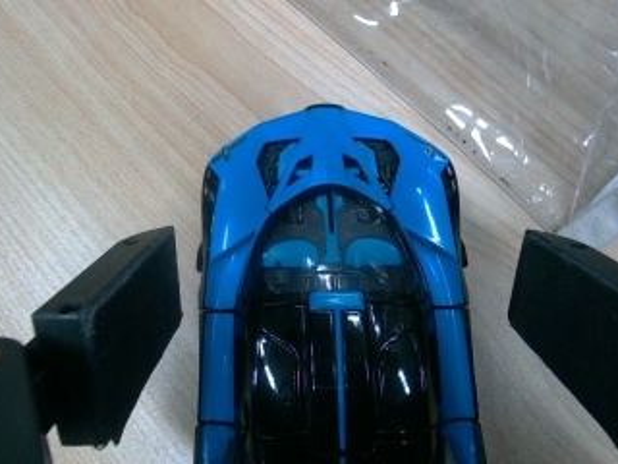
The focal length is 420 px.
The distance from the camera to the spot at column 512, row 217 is 13 centimeters.
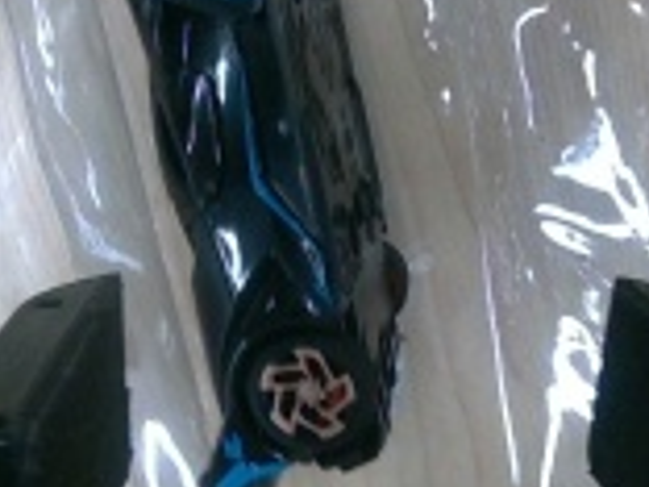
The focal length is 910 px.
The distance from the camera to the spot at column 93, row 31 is 20 centimeters.
